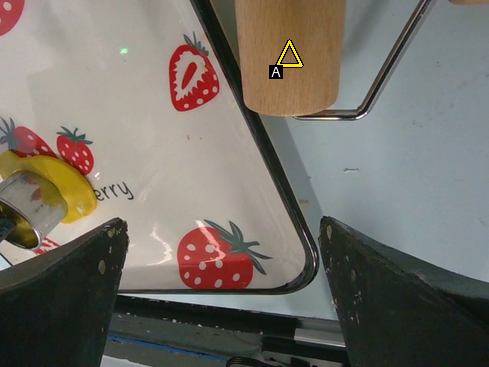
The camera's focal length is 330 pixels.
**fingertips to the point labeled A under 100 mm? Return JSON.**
{"result": true}

